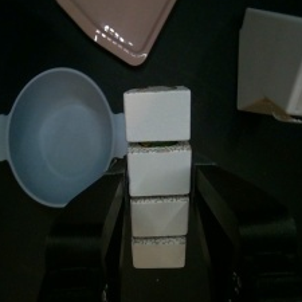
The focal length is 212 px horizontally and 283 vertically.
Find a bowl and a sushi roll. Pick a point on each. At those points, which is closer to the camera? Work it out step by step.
Bowl: pixel (62, 137), depth ≈ 27.8 cm
Sushi roll: pixel (159, 128), depth ≈ 11.0 cm
Comparison: 11.0 < 27.8
Answer: sushi roll
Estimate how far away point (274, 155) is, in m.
0.303
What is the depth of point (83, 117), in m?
0.280
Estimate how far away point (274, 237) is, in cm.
7.1
